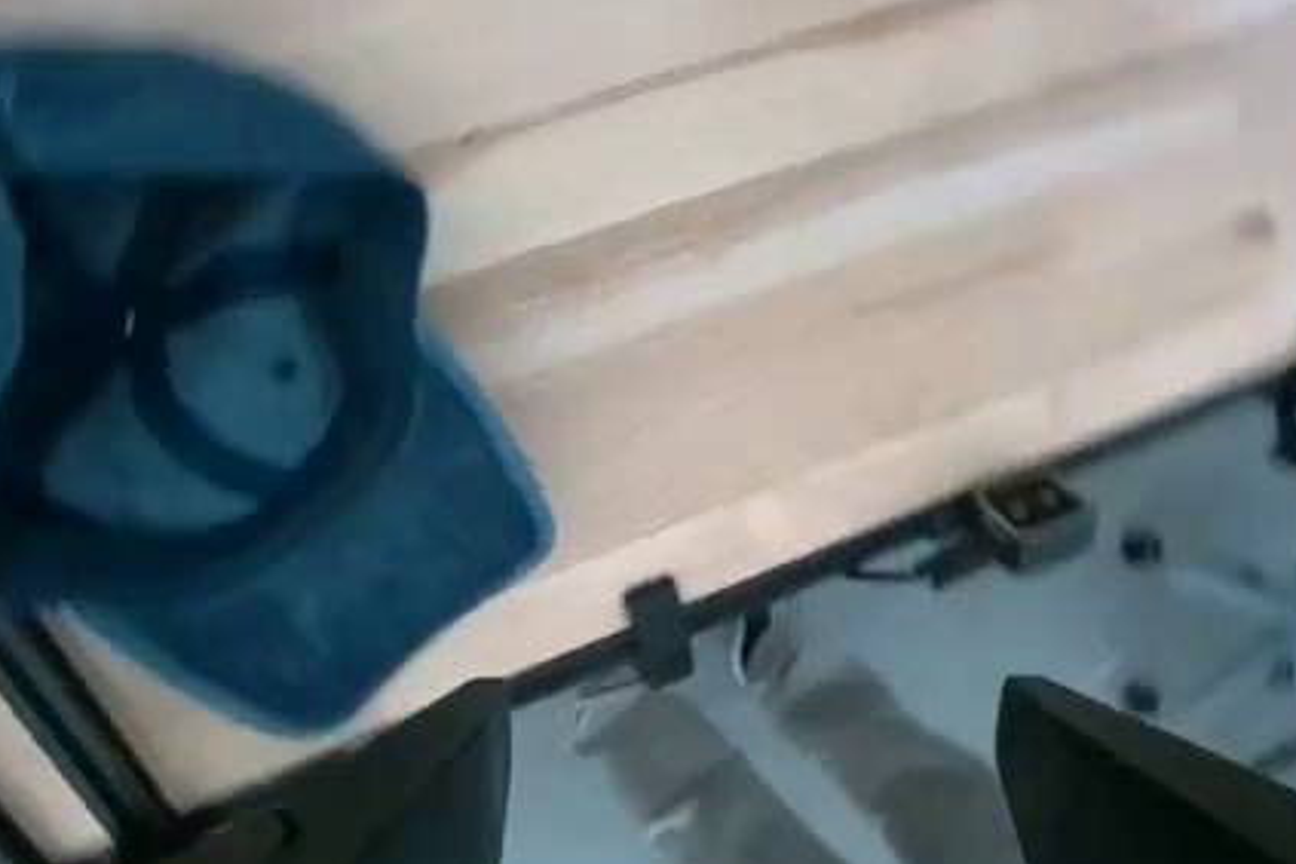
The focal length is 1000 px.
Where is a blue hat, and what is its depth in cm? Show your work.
Location: (197, 448)
Opposite edges: (182, 687), (226, 69)
Size in the image = √((226 − 182)² + (687 − 69)²) = 620 px
Actual size ≈ 20.4 cm
Depth = focal length × actual size / size in the image = 1000 × 20.4 / 620 = 32.9 cm
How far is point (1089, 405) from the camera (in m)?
0.52
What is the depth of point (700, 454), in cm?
44.4
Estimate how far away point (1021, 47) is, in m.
0.41
